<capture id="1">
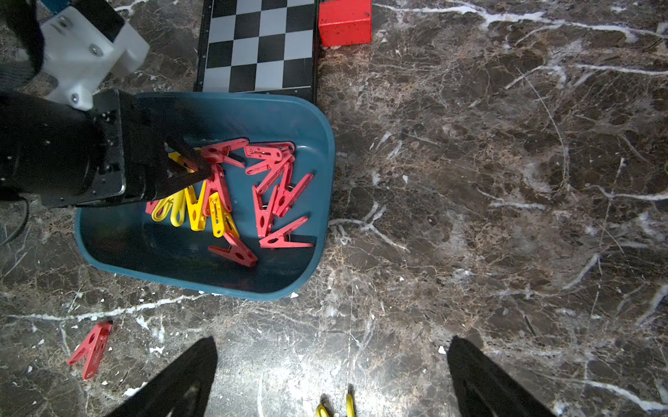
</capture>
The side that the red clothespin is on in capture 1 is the left.
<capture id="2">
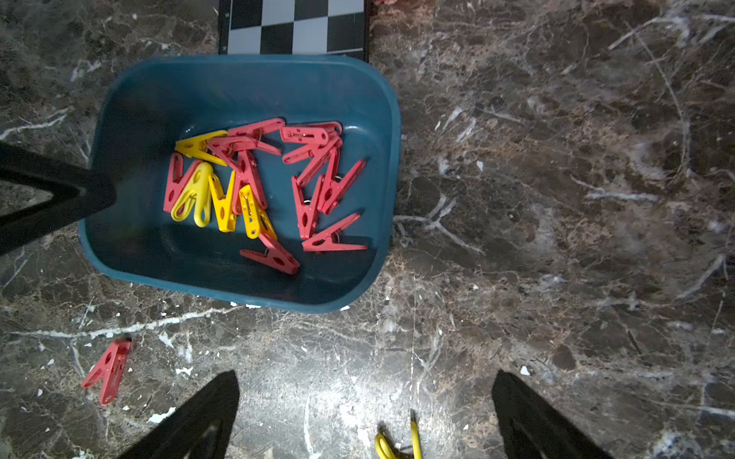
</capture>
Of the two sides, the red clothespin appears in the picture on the left.
